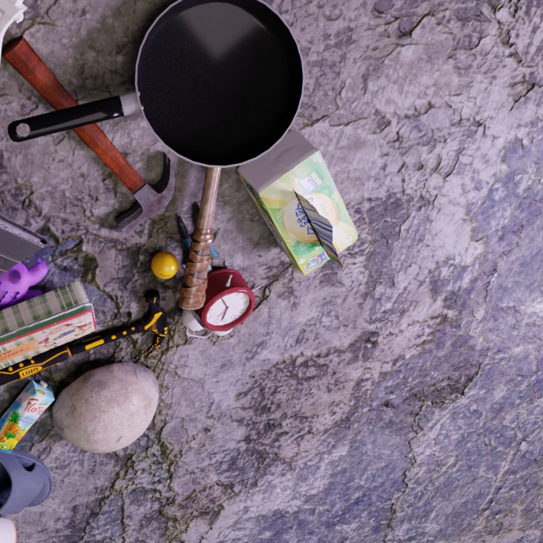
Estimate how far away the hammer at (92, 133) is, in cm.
89.3
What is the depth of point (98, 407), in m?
1.097
